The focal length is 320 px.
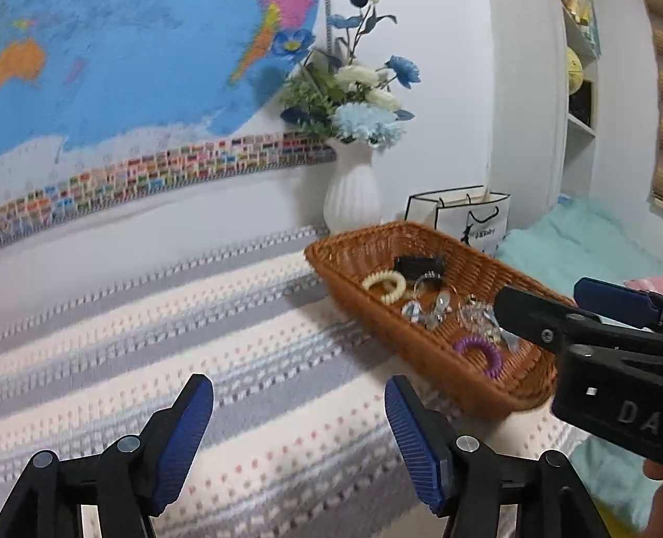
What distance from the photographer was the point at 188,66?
1.139 feet

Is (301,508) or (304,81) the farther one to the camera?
(304,81)

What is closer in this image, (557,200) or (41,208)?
(41,208)

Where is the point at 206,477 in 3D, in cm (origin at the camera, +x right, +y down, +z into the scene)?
(-8.8, 15.1, 18.4)

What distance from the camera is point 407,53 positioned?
1.752 ft

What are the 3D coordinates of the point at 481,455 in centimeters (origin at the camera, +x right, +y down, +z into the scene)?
(4.0, 4.7, 6.6)

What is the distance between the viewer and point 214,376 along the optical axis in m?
0.274

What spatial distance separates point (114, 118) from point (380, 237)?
39.6cm

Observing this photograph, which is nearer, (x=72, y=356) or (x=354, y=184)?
(x=72, y=356)

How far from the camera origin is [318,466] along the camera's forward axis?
7.86 inches

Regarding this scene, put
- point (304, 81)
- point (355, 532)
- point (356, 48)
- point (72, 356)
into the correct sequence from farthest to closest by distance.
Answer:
point (356, 48)
point (304, 81)
point (72, 356)
point (355, 532)

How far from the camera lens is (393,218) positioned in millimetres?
689

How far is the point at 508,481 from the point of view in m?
0.056

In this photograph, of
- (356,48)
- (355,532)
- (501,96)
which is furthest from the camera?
(501,96)

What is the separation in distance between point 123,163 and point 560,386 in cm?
48.1

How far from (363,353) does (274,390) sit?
9.5 centimetres

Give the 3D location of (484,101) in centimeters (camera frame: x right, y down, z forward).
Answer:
(42.8, -46.5, 72.3)

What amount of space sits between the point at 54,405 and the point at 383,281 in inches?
15.71

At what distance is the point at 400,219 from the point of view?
701mm

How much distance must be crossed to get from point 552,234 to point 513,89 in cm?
41.4

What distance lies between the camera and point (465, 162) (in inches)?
30.08

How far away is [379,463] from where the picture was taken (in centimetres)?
20.1

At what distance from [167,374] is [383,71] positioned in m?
0.588
